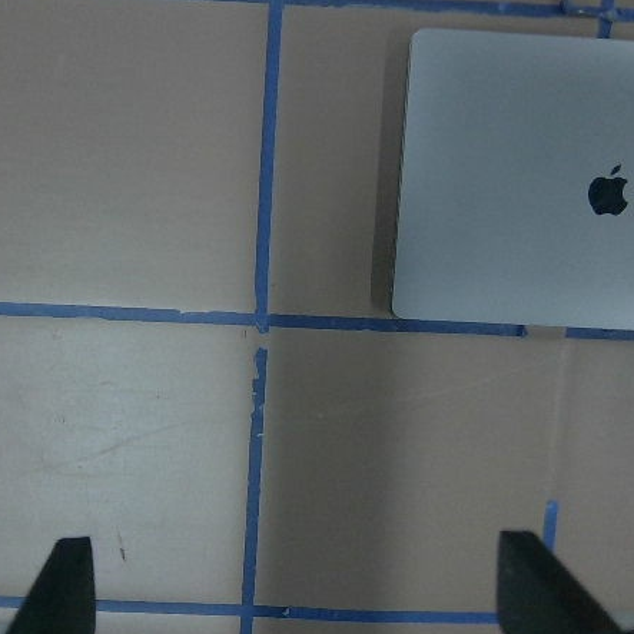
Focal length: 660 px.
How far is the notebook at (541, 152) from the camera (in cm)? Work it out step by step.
Physical size ≈ 21.7 cm
Opposite edges: (531, 327), (549, 35)
Apparent size = sqrt((549 - 531)^2 + (327 - 35)^2) = 293 px
Depth = focal length * physical size / apparent size = 660 * 21.7 / 293 = 48.9 cm
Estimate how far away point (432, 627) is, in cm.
54.8
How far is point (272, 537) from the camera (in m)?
0.54
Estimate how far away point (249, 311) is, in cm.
51.9
